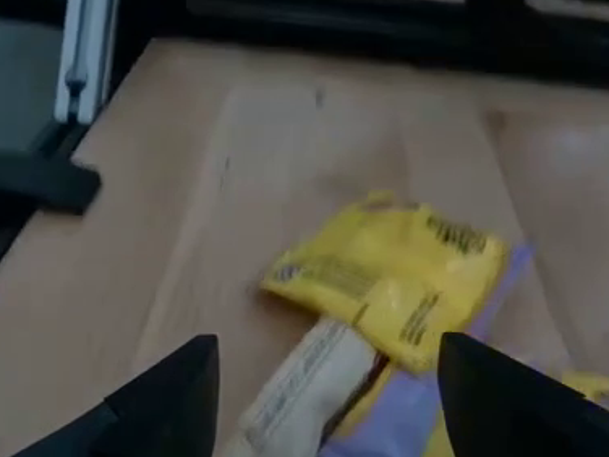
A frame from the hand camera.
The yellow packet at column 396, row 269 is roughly 6 cm across.
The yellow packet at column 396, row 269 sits 18 cm from the camera.
